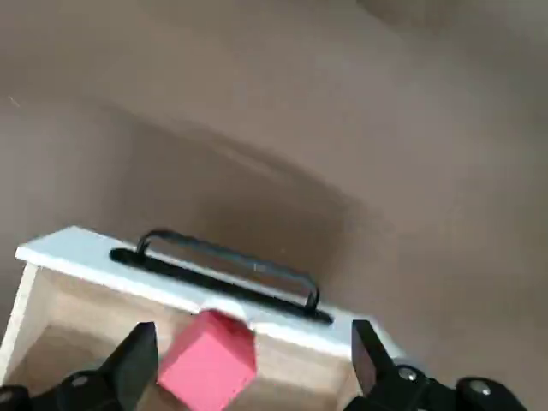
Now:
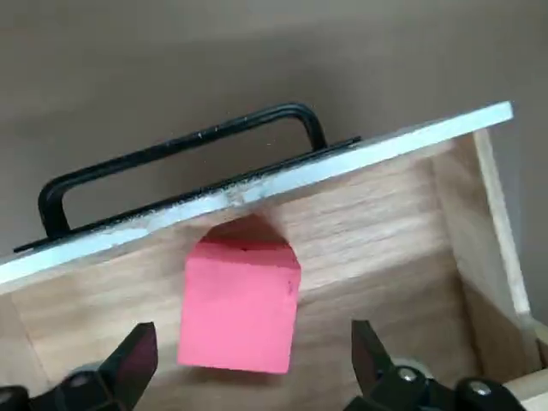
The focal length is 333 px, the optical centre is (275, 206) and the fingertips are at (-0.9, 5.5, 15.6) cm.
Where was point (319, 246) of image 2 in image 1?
[270, 351]
